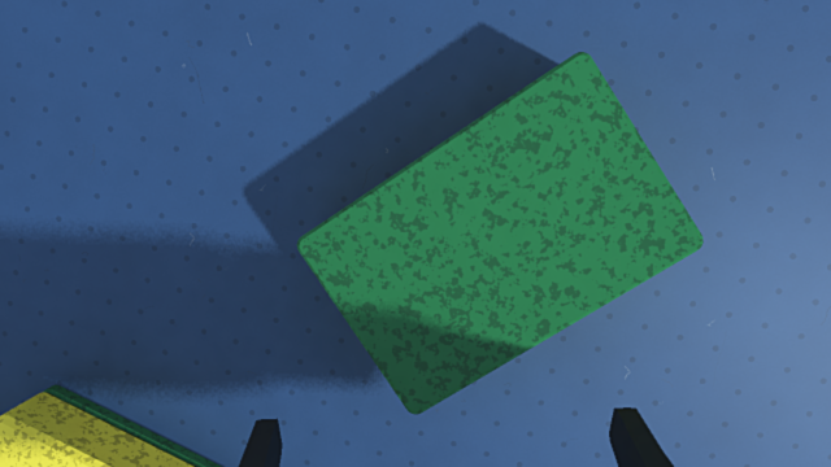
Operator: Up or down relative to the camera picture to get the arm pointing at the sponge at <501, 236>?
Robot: up
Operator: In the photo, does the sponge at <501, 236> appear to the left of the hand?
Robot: nope
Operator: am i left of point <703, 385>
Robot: yep
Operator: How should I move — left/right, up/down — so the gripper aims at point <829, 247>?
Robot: right: 12.9 cm and up: 2.0 cm
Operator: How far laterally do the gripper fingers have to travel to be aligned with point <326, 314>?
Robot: left: 3.8 cm
